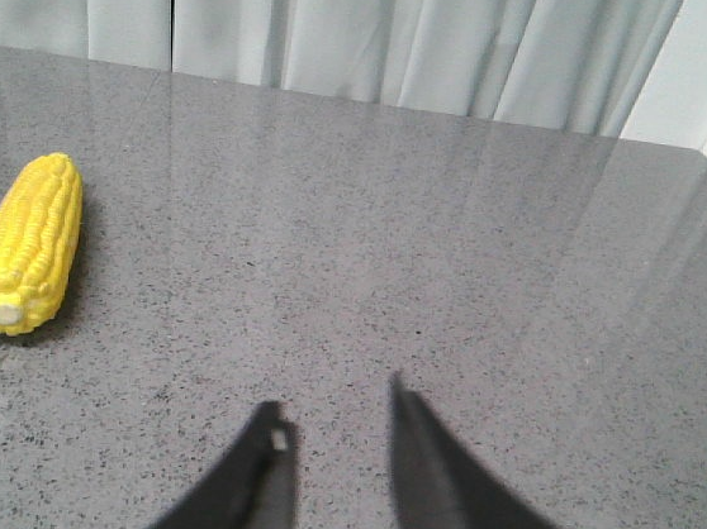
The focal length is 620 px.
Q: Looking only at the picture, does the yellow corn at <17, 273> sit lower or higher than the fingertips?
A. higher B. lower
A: A
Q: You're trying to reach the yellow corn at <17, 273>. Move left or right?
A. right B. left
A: B
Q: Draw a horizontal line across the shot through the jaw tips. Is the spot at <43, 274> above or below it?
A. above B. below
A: A
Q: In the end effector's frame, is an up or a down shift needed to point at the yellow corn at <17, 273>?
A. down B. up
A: A
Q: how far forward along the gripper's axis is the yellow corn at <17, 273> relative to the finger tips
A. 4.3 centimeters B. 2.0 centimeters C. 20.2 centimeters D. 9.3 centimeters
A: C
